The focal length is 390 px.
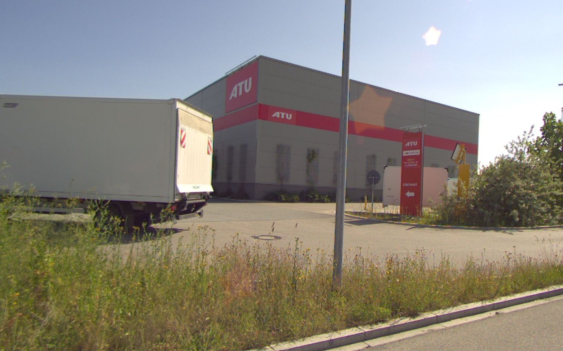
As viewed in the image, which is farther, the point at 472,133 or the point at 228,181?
the point at 472,133

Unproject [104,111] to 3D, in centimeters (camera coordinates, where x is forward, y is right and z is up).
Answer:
(958, -411, 143)

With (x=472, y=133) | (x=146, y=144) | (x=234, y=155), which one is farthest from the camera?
(x=472, y=133)

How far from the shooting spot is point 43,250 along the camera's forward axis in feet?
15.7

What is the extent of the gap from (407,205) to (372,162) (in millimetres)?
15143

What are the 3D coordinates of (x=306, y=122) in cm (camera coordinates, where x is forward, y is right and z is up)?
(2779, 182, 364)

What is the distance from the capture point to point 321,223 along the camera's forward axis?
12819mm

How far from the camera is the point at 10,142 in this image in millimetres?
9965

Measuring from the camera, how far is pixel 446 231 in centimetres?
1177

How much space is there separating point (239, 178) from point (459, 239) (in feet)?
62.0

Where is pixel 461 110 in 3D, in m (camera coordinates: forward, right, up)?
(37.05, 17.97, 6.28)

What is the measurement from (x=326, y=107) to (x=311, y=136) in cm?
252

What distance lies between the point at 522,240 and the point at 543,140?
10.9 metres

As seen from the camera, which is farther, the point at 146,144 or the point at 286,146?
the point at 286,146

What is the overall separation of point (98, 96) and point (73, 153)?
4.66 feet

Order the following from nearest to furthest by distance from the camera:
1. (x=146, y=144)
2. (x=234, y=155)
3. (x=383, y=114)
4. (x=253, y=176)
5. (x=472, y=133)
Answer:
(x=146, y=144), (x=253, y=176), (x=234, y=155), (x=383, y=114), (x=472, y=133)

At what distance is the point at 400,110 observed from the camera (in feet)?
107

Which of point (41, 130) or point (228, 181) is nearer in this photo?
point (41, 130)

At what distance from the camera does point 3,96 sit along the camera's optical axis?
393 inches

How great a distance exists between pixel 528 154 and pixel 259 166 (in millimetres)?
15750

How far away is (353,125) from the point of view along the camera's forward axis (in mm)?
29971

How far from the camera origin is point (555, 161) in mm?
17798

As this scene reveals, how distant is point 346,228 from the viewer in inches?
473
